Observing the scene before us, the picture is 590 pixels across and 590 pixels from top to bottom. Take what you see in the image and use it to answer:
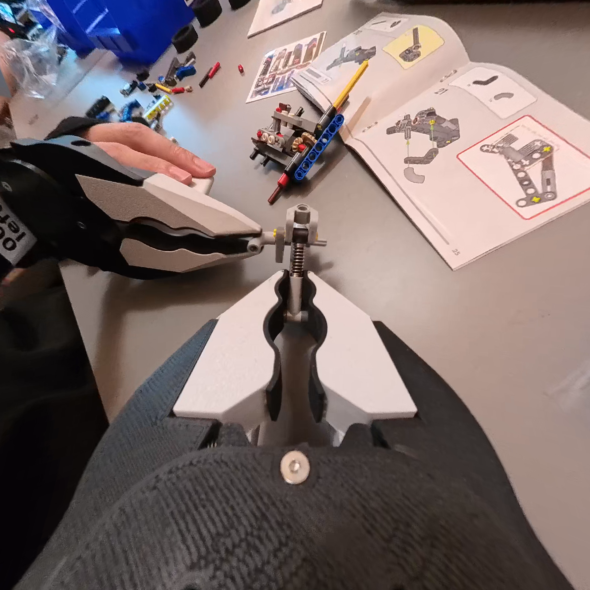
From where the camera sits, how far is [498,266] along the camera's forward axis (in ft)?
0.427

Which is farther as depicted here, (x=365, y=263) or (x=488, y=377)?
(x=365, y=263)

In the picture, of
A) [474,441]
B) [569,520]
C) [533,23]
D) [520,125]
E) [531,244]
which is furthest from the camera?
[533,23]

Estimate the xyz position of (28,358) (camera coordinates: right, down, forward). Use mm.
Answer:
(-229, 54, 212)

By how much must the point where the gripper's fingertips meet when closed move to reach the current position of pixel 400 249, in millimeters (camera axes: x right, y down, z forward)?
(65, -13, 1)

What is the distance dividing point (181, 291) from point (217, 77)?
12.09 inches

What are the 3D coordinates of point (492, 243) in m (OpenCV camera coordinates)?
(0.108, -0.028, 0.135)

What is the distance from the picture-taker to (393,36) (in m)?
0.205

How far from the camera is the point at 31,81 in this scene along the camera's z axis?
63.8cm

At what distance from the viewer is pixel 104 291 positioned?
0.253m

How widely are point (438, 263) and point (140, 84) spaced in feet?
1.749

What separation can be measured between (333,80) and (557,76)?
0.501ft

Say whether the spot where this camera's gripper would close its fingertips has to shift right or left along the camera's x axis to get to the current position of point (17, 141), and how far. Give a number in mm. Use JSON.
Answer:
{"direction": "left", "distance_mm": 148}

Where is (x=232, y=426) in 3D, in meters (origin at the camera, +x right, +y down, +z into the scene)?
(-0.015, 0.032, 0.060)

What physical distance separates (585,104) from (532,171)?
0.174 feet

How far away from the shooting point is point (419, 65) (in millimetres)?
187

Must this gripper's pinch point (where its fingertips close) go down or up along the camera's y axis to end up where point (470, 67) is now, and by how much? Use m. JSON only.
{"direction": "up", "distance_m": 0.149}

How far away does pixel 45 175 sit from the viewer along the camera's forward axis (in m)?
0.138

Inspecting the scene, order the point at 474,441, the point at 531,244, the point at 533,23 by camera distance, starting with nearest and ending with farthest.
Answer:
the point at 474,441
the point at 531,244
the point at 533,23

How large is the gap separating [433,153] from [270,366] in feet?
0.576

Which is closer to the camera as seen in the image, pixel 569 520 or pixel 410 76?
pixel 569 520

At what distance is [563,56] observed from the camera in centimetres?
15.8

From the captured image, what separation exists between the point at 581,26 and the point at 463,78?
0.235 feet

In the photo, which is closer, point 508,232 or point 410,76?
point 508,232

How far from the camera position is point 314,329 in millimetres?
107

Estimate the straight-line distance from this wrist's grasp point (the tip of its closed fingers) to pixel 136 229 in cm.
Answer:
11.0

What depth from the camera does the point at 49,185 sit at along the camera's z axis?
0.139m
